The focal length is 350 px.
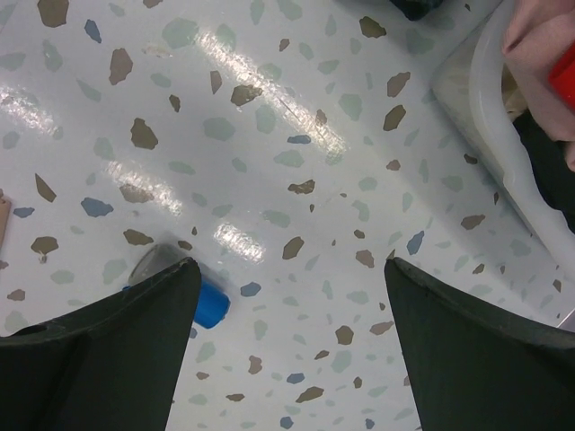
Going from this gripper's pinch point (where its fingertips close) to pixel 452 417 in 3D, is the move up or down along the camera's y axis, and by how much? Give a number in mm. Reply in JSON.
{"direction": "down", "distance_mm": 32}

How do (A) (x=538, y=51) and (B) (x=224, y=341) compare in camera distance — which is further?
(B) (x=224, y=341)

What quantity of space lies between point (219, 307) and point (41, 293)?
0.121 meters

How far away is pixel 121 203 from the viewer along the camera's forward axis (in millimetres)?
231

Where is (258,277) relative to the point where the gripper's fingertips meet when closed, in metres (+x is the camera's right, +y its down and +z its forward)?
(-0.026, 0.025, 0.121)

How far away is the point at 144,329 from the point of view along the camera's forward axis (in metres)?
0.096

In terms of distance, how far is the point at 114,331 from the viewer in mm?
81

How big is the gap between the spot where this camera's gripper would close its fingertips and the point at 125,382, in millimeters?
78

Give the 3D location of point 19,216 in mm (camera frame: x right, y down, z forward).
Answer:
(-174, -3, 220)

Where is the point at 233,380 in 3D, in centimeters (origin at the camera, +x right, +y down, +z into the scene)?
(-5.2, 13.5, 29.7)

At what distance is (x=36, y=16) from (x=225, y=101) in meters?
0.108

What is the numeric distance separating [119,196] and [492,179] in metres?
0.283

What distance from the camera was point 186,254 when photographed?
252 millimetres

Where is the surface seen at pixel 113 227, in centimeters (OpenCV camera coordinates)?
(-12.1, 0.4, 23.5)

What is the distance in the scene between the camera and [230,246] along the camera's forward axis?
0.257 metres

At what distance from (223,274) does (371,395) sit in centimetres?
19.6

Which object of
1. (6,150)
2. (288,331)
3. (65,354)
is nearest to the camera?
(65,354)

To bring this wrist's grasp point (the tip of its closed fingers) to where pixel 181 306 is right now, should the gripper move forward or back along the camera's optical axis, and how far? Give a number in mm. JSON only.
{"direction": "back", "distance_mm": 22}

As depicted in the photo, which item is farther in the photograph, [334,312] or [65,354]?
[334,312]

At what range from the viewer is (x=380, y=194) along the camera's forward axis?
270mm

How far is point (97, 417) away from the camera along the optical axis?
75 mm

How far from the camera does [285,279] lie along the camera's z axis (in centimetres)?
27.7

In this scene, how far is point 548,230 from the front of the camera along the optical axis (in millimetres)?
175

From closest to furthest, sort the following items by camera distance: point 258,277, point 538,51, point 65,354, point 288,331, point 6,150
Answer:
point 65,354 → point 538,51 → point 6,150 → point 258,277 → point 288,331

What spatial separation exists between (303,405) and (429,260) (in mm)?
175

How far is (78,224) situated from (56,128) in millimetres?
61

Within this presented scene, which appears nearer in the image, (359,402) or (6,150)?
(6,150)
